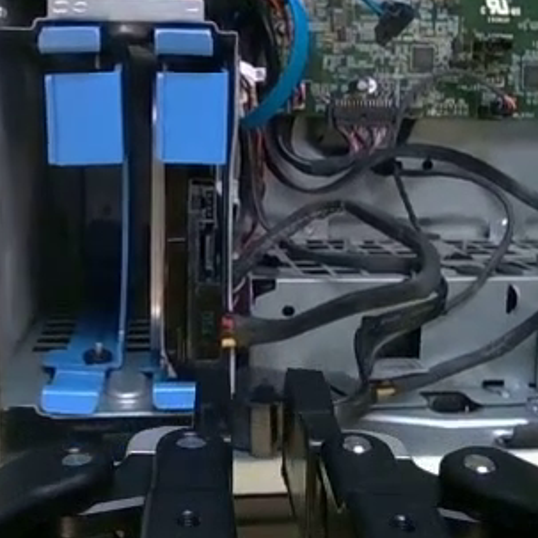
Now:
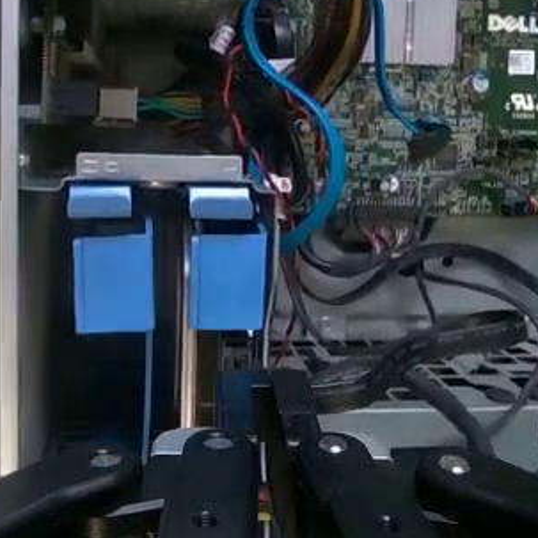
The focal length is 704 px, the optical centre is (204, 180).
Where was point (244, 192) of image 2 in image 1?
[205, 32]
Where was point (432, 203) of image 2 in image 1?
[409, 104]
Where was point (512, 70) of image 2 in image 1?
out of view
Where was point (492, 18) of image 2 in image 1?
out of view
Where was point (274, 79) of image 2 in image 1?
out of view
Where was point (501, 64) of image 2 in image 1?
out of view
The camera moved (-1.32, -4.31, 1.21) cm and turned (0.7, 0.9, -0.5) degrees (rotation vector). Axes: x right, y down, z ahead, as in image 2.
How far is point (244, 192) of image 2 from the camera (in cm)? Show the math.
Match in image 1: (205, 32)
Lens distortion: small
Without the rotation = (205, 32) rotated by (-0.7, -0.9, 0.5) degrees = (195, 41)
Disparity in y = 41 - 192 = -151 px
Pixels from centre = 41 - 180 = -139 px
Depth = (focal length * move down - pixels from centre * move ahead) / disparity = (704 * (-4.31) - (-139) * 1.21) / (-151) = (-3034.24 - (-168.19)) / (-151) = -2866.05 / (-151) = 19.0 cm
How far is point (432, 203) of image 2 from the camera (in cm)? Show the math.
Match in image 1: (409, 104)
Lens distortion: small
Without the rotation = (409, 104) rotated by (-0.7, -0.9, 0.5) degrees = (397, 115)
Disparity in y = 115 - 203 = -88 px
Pixels from centre = 115 - 180 = -65 px
Depth = (focal length * move down - pixels from centre * move ahead) / disparity = (704 * (-4.31) - (-65) * 1.21) / (-88) = (-3034.24 - (-78.65)) / (-88) = -2955.59 / (-88) = 33.6 cm
